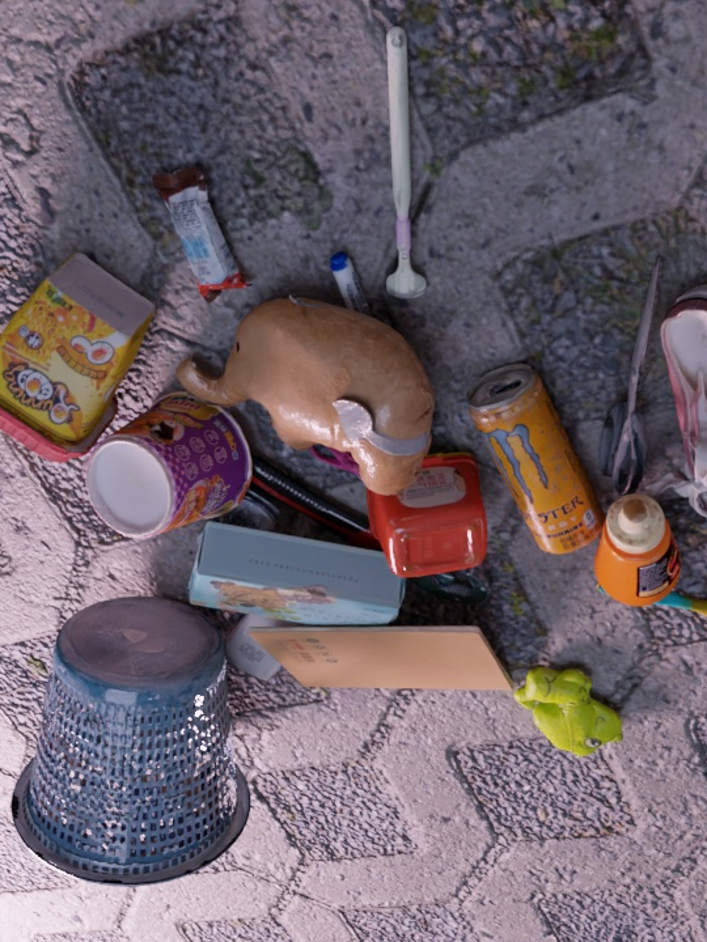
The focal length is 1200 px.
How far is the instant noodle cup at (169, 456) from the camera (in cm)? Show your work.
Opposite edges: (103, 521), (237, 423)
Real size across the view ~ 13.3 cm
Size in pixels = sqrt((237 - 103)**2 + (521 - 423)**2) = 166 px
Distance = focal length * real size / size in pixels = 1200 * 13.3 / 166 = 96.1 cm
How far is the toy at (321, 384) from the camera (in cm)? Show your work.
Opposite edges: (183, 361), (409, 483)
Real size across the view ~ 19.4 cm
Size in pixels = sqrt((409 - 183)**2 + (483 - 361)**2) = 257 px
Distance = focal length * real size / size in pixels = 1200 * 19.4 / 257 = 90.6 cm
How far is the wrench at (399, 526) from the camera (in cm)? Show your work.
Opposite edges: (249, 487), (480, 487)
Real size across the view ~ 19.5 cm
Size in pixels = 480 - 249 = 231 px
Distance = focal length * real size / size in pixels = 1200 * 19.5 / 231 = 101.3 cm
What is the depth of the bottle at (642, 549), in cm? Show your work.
Opposite edges: (636, 493), (636, 607)
Real size across the view ~ 8.5 cm
Size in pixels = 607 - 493 = 114 px
Distance = focal length * real size / size in pixels = 1200 * 8.5 / 114 = 89.5 cm
